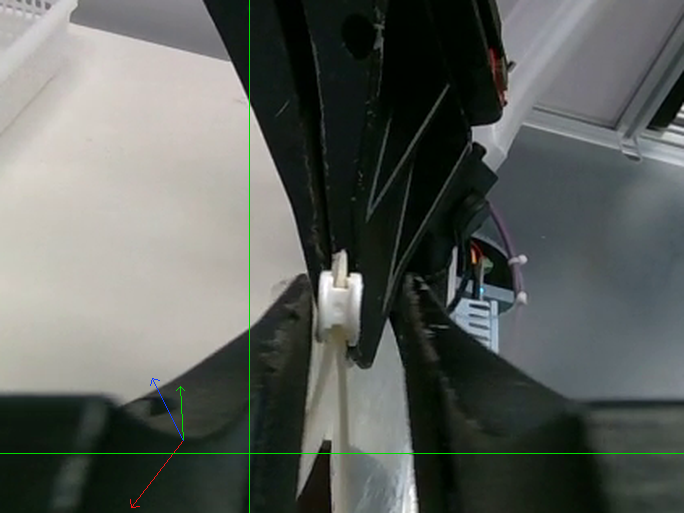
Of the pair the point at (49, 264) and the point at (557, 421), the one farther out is the point at (49, 264).
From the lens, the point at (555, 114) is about 76.7 centimetres away.
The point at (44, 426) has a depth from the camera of 3.5 centimetres.
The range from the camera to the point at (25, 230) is 52.8 centimetres.
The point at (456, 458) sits 6.7 centimetres from the camera.
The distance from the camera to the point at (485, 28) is 17.8 centimetres.
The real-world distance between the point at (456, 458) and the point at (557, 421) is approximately 2.7 centimetres.
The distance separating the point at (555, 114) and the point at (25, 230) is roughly 60.0 centimetres.
